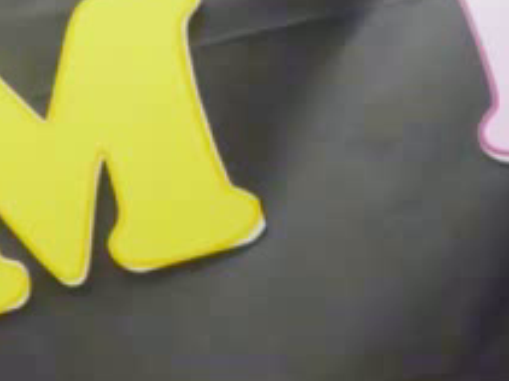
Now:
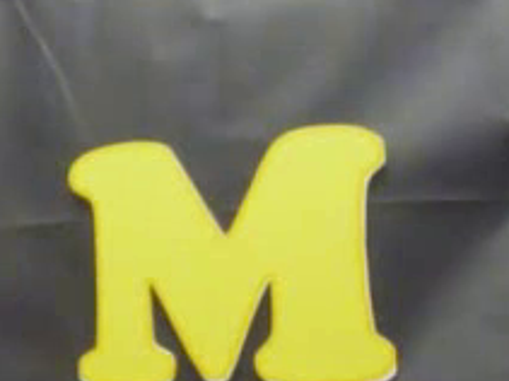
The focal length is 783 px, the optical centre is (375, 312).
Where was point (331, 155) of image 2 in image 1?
[140, 7]
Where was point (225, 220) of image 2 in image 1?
[40, 104]
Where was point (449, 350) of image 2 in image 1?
[318, 187]
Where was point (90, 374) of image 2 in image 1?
out of view
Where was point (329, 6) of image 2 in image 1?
out of view
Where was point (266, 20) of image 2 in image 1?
out of view
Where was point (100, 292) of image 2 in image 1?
out of view
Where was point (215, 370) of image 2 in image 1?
[70, 268]
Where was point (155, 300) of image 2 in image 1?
out of view
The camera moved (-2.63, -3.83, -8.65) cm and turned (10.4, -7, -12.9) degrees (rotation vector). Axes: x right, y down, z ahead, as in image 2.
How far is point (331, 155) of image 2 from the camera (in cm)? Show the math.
Match in image 1: (140, 7)
Lens distortion: too large to triangulate
Estimated depth ≈ 79.3 cm
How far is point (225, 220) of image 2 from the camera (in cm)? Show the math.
Match in image 1: (40, 104)
Lens distortion: too large to triangulate
Estimated depth ≈ 80.1 cm
